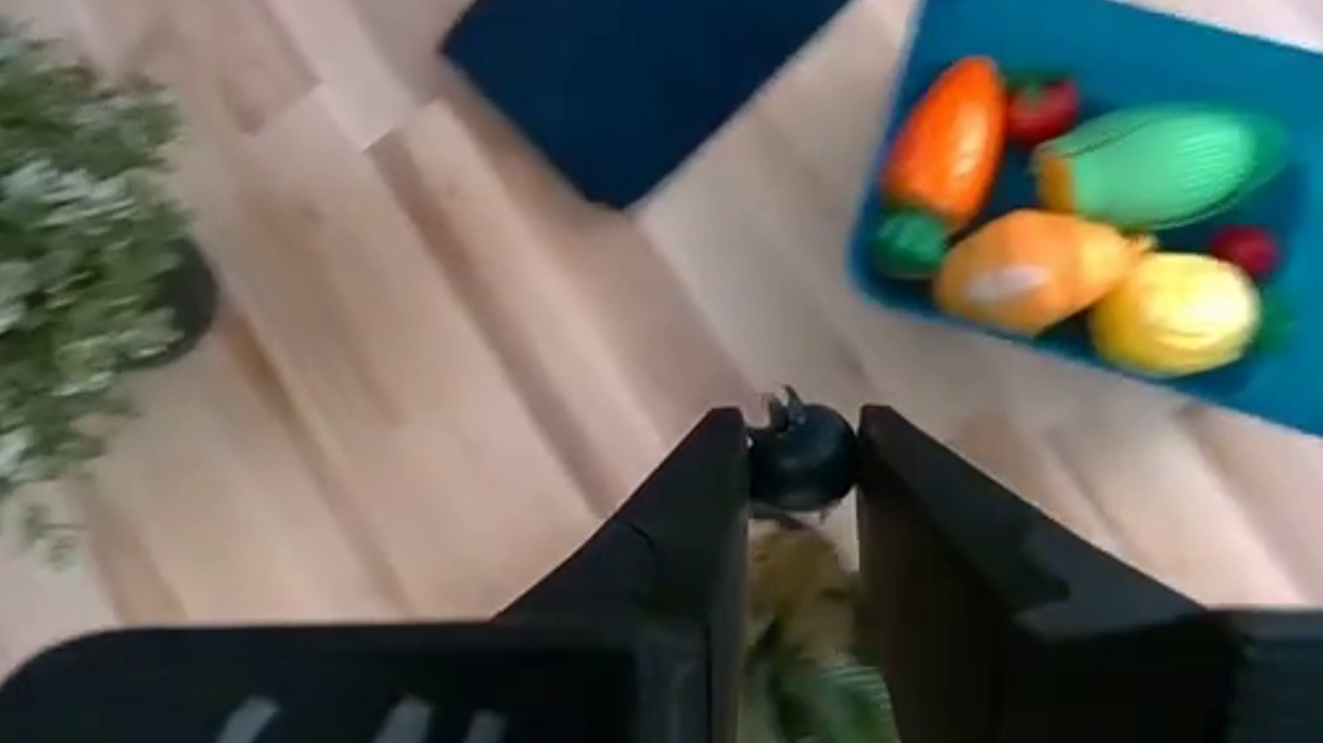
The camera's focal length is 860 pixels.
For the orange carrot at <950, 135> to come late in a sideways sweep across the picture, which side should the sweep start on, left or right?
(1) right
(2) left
(2)
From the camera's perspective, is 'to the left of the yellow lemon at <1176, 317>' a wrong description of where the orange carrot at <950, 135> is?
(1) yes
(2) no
(2)
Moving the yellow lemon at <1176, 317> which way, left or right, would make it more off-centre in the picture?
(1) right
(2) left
(1)
